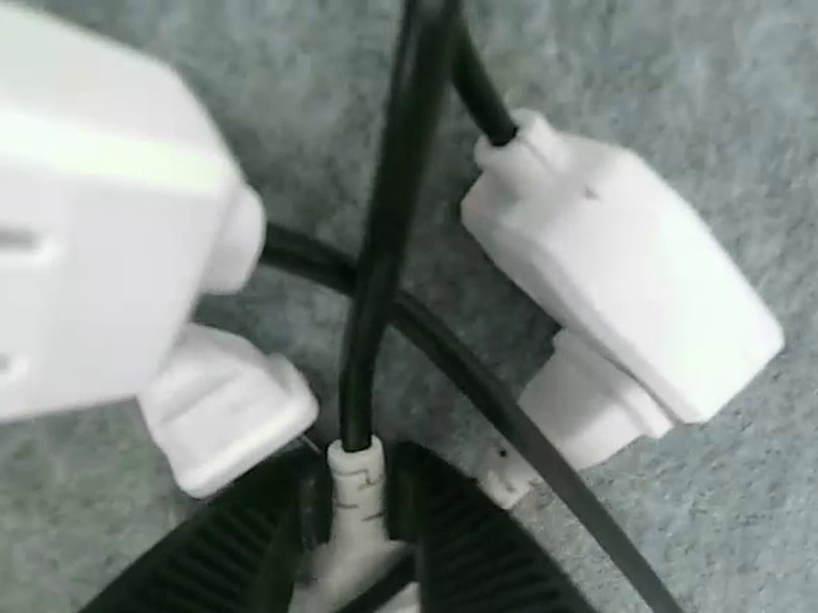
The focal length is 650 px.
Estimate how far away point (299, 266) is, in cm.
8.8
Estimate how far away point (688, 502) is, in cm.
17.6
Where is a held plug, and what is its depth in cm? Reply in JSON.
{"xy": [354, 499], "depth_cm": 11.0}
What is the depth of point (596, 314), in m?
0.086
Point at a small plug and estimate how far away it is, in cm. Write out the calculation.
Location: (227, 411)
Edge pixels: (154, 440), (281, 356)
Size in the image = sqrt((281 - 154)^2 + (440 - 356)^2) = 152 px
Real size ≈ 2.1 cm
Distance = focal length * real size / size in the image = 650 * 2.1 / 152 = 9.0 cm
